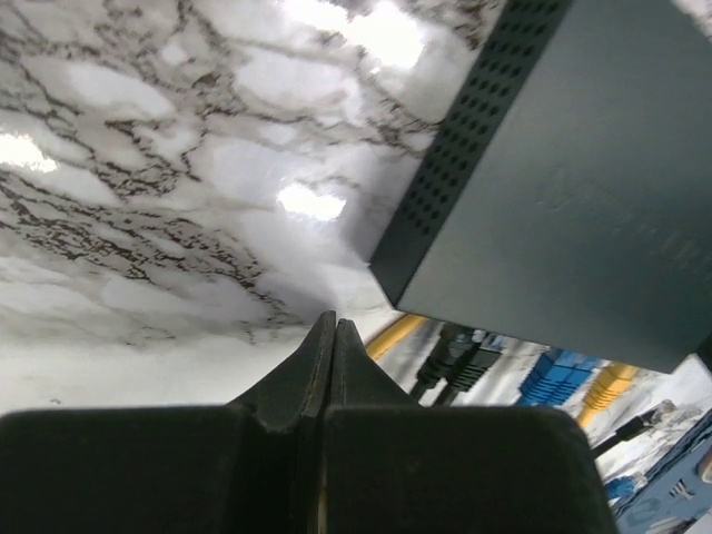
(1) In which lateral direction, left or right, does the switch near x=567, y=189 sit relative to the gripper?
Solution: Right
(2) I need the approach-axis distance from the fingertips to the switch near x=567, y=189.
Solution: Approximately 1.5 cm
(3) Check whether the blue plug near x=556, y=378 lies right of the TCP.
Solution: Yes
